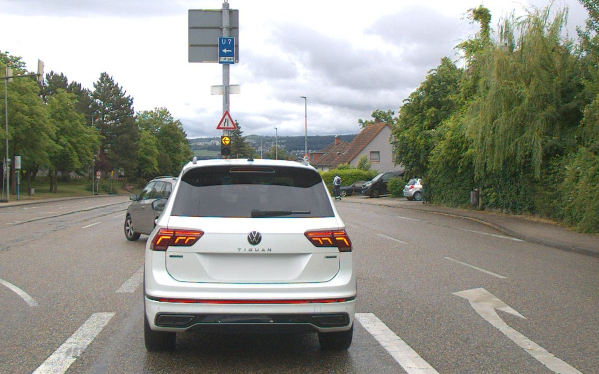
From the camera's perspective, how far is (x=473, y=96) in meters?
34.4

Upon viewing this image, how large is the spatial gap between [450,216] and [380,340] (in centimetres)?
2517

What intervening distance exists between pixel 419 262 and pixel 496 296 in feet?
12.9

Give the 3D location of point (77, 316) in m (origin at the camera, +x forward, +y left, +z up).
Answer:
(7.96, 2.44, -1.36)

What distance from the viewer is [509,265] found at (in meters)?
13.3

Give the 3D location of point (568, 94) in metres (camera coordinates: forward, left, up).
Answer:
(25.49, -9.20, 3.02)

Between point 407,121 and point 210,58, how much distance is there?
17656mm

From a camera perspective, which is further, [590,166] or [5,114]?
[5,114]

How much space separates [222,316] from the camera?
5387 mm

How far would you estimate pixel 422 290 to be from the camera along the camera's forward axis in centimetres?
1006

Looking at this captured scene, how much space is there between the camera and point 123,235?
63.8 feet

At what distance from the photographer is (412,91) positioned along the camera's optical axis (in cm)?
4288

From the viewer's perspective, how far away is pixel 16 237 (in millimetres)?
18943

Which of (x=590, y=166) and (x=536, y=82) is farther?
(x=536, y=82)

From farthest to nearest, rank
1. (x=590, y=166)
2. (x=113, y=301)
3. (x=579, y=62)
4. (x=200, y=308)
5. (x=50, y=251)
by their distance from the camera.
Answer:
(x=579, y=62), (x=590, y=166), (x=50, y=251), (x=113, y=301), (x=200, y=308)

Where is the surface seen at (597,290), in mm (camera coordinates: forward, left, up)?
(10443, -4141, -1373)

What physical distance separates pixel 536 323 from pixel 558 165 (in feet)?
60.7

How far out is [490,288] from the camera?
10.4 metres

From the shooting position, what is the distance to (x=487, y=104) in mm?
26941

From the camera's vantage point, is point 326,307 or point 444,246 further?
point 444,246

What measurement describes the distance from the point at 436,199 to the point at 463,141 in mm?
6878

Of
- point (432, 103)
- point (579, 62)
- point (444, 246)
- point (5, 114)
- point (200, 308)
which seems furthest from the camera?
point (5, 114)

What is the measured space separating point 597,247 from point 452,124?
19186 mm
